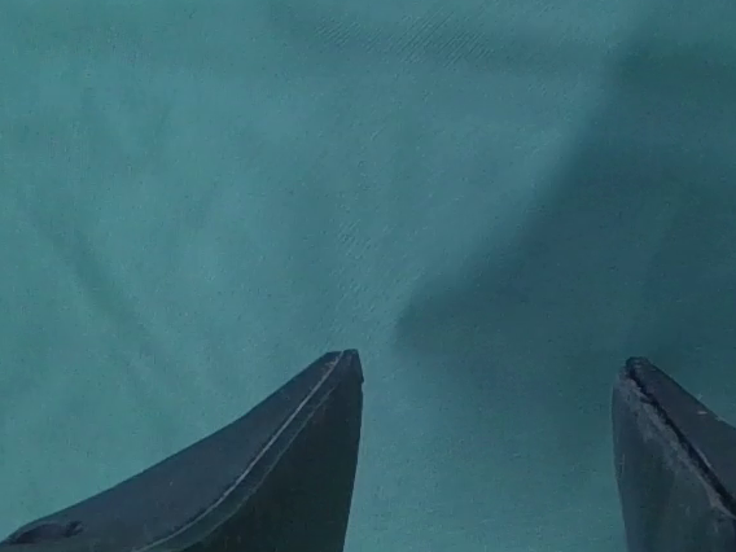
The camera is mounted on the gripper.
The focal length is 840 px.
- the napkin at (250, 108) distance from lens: 6.3 in
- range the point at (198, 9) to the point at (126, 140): 1.2 in
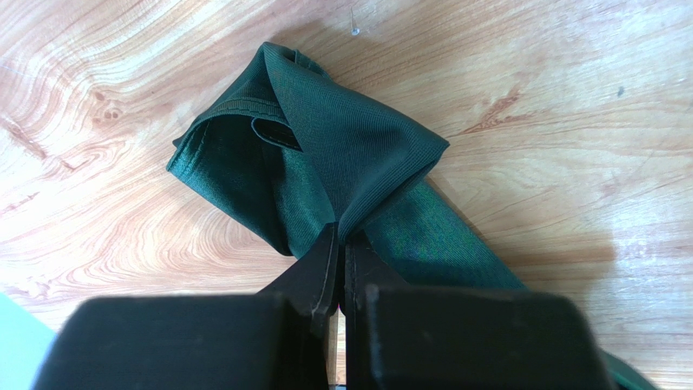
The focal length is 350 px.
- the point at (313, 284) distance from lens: 3.3 in
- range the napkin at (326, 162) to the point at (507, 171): 2.9 in
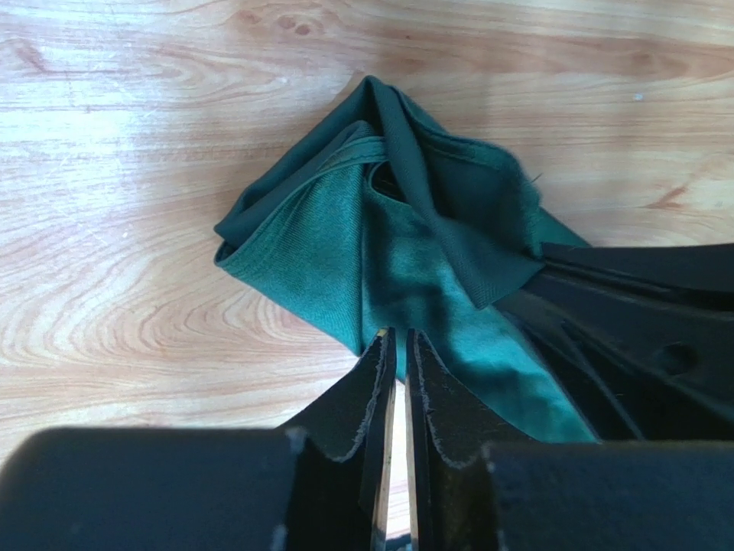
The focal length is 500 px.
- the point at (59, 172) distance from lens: 6.3 in
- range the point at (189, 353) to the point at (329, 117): 4.2 in
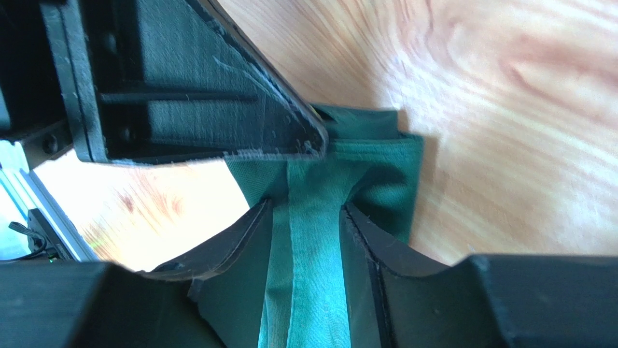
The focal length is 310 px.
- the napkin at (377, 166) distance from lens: 5.6 in
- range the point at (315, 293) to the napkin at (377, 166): 3.5 in
